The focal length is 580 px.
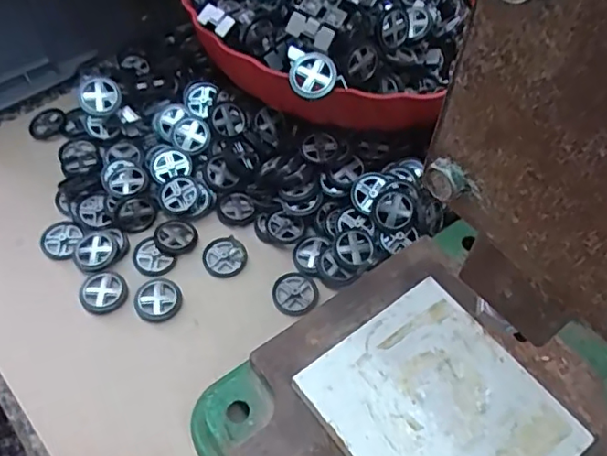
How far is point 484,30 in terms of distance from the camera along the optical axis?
11.4 cm

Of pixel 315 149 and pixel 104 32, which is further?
pixel 104 32

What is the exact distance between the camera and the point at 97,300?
343 millimetres

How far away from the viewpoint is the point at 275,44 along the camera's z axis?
1.206 ft

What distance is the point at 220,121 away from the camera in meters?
0.400

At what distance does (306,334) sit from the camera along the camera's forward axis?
300 millimetres

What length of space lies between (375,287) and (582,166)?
0.685 ft

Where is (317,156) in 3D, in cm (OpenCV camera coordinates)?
(0.9, -4.7, 38.0)

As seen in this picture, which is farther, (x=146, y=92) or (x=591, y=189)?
(x=146, y=92)

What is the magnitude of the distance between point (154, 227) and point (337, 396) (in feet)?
0.577

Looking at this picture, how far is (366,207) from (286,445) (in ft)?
0.531

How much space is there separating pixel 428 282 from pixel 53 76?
322 millimetres

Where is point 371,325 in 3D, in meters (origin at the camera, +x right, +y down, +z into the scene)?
(0.034, 0.049, 0.292)

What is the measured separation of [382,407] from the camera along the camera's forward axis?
26.8 cm

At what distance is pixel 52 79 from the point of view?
1.443ft

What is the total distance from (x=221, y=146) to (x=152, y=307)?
12.2 cm

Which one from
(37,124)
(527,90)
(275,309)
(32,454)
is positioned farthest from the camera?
(37,124)

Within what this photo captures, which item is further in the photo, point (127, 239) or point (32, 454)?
point (127, 239)

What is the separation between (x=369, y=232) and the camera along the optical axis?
373 millimetres

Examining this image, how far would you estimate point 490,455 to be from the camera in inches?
10.15

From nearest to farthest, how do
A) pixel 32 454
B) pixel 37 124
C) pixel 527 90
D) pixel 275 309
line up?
1. pixel 527 90
2. pixel 32 454
3. pixel 275 309
4. pixel 37 124

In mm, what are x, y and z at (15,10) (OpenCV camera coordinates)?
(-196, -148, 394)
